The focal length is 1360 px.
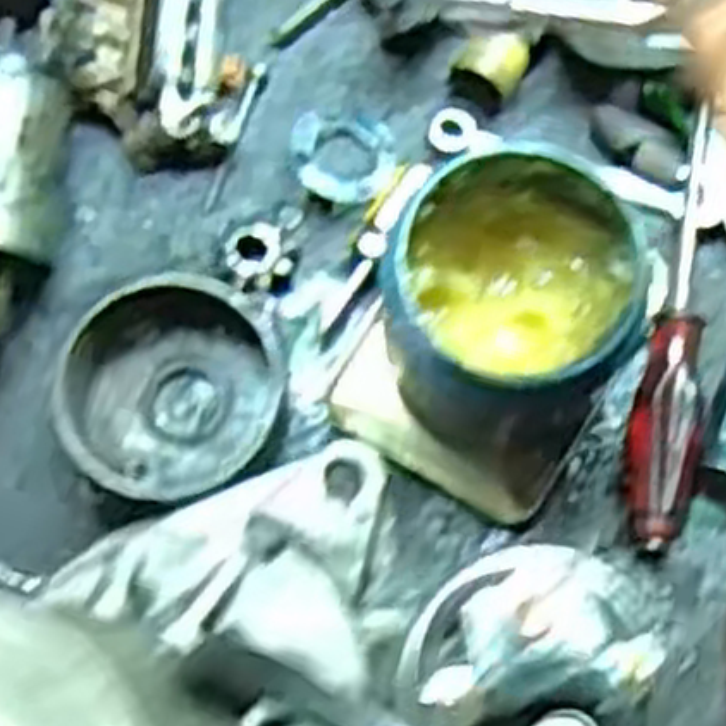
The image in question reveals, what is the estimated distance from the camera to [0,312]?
537mm

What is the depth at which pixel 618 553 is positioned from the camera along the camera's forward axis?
52.0 centimetres

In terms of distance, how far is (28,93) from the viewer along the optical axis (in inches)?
21.09

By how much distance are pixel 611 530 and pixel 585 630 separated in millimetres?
268

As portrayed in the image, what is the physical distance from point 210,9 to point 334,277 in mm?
122

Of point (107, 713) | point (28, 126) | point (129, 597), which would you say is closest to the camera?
point (107, 713)

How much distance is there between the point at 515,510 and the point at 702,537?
7.4 centimetres

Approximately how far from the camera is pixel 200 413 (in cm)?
54.1

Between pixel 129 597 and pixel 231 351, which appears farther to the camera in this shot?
pixel 231 351

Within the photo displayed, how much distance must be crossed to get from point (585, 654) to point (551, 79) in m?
0.357

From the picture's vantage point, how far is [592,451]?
53.5cm

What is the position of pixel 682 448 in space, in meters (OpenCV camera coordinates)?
(0.121, 0.032, 0.507)

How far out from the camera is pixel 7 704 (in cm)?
20.5

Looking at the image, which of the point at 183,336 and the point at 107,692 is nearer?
the point at 107,692

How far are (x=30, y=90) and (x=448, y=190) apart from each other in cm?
17.8

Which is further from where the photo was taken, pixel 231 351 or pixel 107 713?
pixel 231 351

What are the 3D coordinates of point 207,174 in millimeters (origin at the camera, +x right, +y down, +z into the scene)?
(-63, -77, 565)

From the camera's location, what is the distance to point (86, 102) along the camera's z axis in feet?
1.861

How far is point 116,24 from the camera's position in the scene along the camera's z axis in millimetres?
570

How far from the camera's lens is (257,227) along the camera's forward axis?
54.8 cm

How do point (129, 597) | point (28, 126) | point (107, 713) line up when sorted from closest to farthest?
point (107, 713) < point (129, 597) < point (28, 126)

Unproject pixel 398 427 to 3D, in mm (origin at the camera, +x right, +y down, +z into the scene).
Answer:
(14, 26, 542)

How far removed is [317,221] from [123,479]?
12.9 cm
